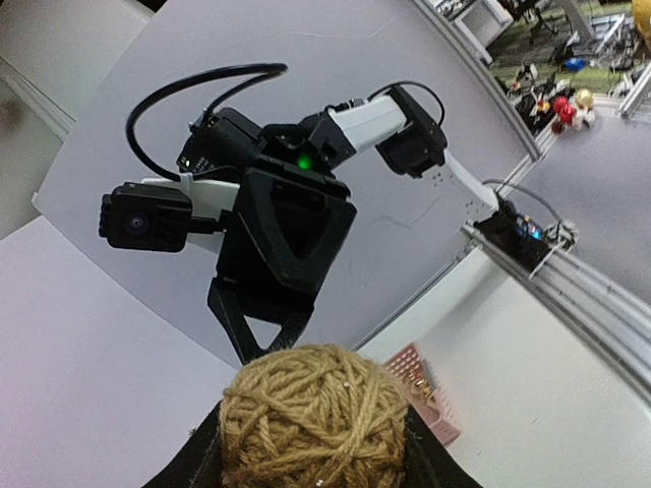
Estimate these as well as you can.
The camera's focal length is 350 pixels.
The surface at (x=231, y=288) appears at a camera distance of 203mm.
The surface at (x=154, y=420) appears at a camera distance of 620mm.
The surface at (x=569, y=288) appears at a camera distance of 513mm.
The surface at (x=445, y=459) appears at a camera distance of 61mm.
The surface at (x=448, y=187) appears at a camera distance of 562mm.
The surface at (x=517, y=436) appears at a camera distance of 421mm.
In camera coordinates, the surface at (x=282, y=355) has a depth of 86mm.
